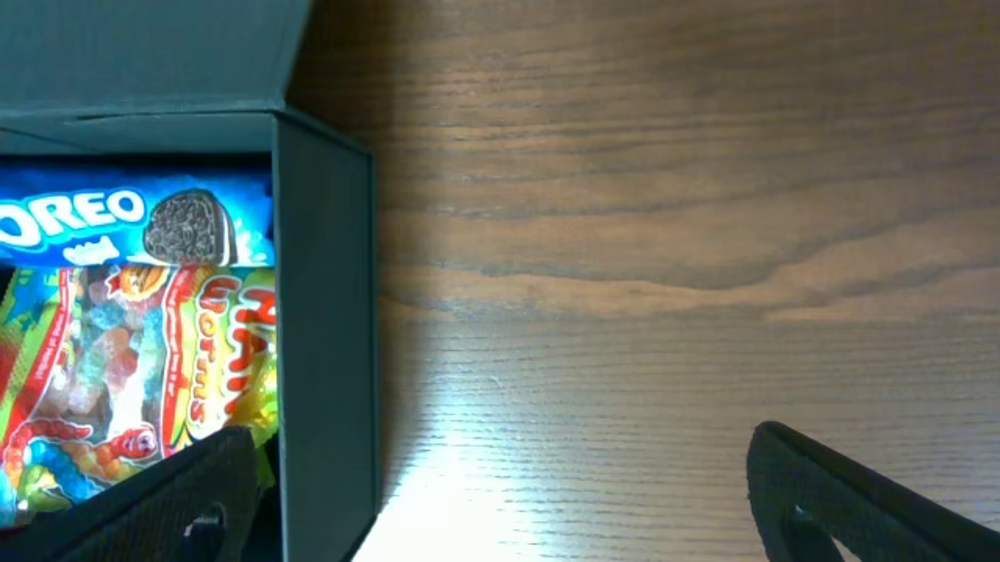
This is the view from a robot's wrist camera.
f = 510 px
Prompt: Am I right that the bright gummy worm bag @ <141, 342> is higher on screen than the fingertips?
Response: yep

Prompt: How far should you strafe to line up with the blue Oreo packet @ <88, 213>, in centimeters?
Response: left by 17.1 centimetres

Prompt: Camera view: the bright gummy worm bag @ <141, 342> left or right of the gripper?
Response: left

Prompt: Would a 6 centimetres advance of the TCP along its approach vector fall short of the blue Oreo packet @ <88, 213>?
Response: yep

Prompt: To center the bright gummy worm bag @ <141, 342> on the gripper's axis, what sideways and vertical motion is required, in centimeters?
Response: left by 16.3 centimetres, down by 5.1 centimetres

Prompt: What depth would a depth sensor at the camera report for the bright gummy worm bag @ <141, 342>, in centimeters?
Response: 23.0 centimetres

